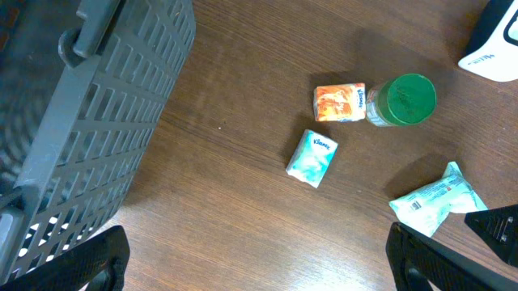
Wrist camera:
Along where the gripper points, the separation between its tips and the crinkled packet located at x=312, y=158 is 27cm.
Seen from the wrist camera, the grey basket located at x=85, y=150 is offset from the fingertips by 14cm left.
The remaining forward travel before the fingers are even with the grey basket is 12cm.
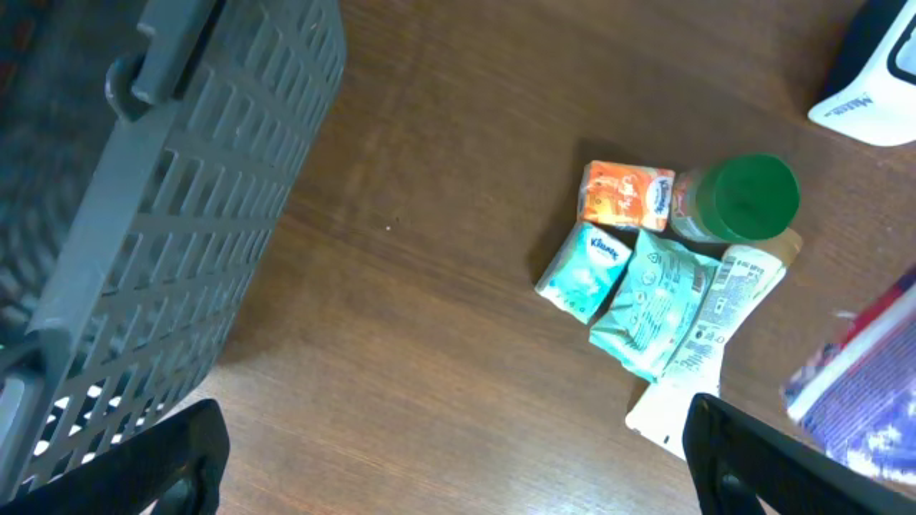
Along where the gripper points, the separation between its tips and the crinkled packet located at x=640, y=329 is 25cm.
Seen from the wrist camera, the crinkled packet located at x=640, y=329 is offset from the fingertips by 15cm right.
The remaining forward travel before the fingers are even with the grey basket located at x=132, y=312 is 11cm.
